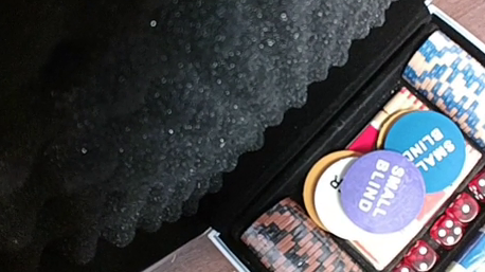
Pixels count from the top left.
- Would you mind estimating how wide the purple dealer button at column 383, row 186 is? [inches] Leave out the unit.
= 1.8
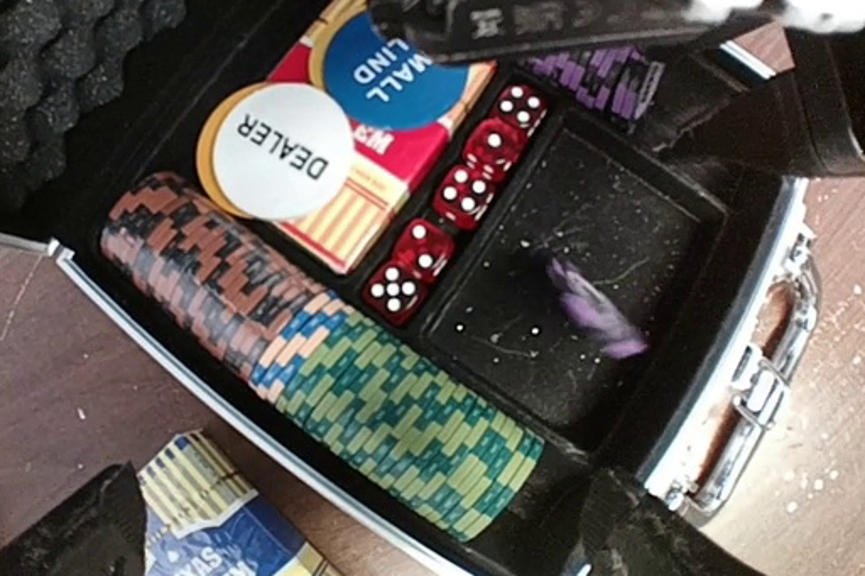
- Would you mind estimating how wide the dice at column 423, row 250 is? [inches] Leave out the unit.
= 0.7
